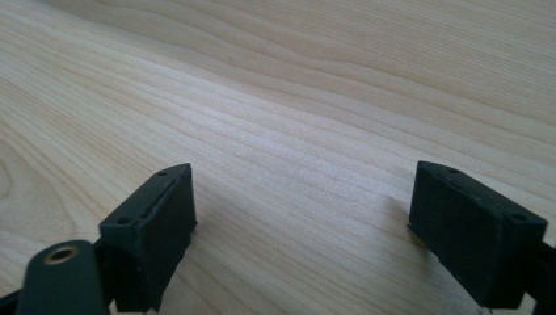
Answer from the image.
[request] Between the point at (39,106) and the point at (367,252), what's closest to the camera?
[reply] the point at (367,252)
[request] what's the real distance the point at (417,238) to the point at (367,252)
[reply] about 1.9 cm
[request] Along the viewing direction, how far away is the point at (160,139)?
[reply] about 12.3 cm
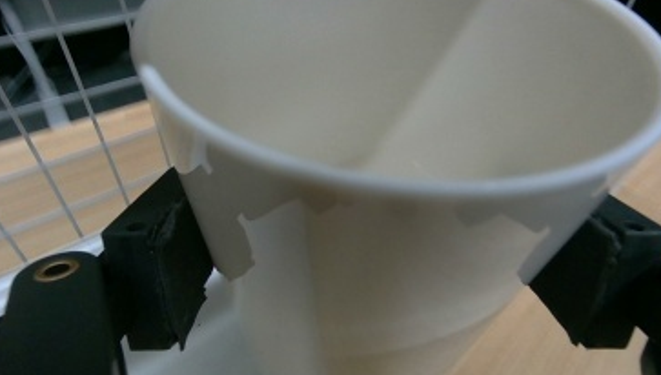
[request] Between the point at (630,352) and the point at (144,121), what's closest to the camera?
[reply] the point at (630,352)
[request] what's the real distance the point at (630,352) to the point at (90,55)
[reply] about 176.6 cm
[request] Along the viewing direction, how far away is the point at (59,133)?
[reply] about 29.4 cm
